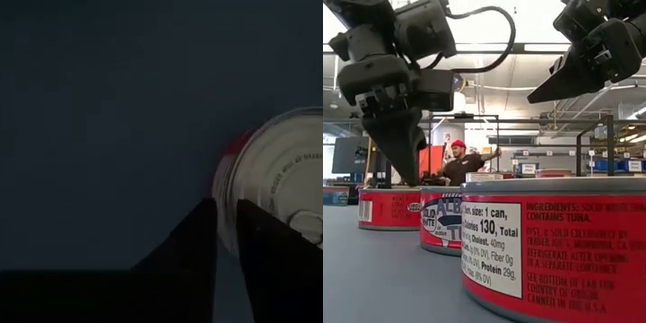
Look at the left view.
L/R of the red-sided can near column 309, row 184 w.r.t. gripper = right
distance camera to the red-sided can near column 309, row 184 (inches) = 4.9
